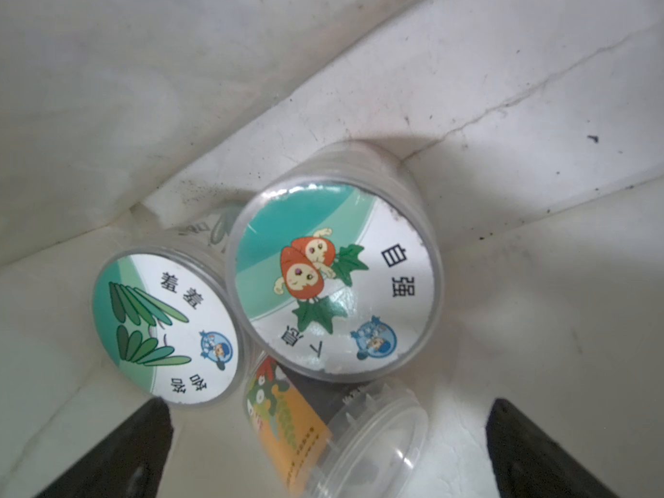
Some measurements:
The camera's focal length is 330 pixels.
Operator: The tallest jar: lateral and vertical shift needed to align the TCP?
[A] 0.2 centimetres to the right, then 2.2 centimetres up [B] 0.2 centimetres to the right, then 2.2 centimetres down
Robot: [A]
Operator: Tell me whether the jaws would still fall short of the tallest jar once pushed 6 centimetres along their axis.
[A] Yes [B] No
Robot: [B]
